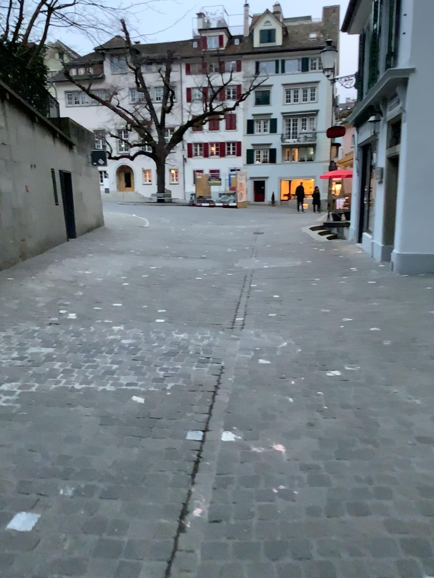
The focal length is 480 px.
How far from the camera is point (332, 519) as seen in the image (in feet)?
6.35

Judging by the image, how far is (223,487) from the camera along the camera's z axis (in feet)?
7.21

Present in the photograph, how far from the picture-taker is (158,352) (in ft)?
13.2

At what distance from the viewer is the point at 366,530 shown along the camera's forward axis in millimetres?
1854

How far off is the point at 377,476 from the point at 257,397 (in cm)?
107

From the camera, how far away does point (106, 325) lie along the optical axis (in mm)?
4805

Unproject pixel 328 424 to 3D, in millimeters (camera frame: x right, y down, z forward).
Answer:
(633, 805, 2709)

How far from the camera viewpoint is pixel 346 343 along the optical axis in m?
4.10

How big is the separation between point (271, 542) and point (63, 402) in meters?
1.73

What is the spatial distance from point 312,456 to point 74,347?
245 centimetres

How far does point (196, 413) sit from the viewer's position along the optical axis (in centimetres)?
294

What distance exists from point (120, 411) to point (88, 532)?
1.08 meters

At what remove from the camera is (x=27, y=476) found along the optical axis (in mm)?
2270

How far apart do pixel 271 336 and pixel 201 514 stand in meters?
2.52

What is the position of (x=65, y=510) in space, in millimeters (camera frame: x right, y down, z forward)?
(-639, 968, 2031)

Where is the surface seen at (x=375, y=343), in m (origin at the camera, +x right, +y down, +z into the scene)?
(1.34, 0.51, 4.04)

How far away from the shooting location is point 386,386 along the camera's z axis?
3.15 metres

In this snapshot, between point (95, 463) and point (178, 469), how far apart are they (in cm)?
42
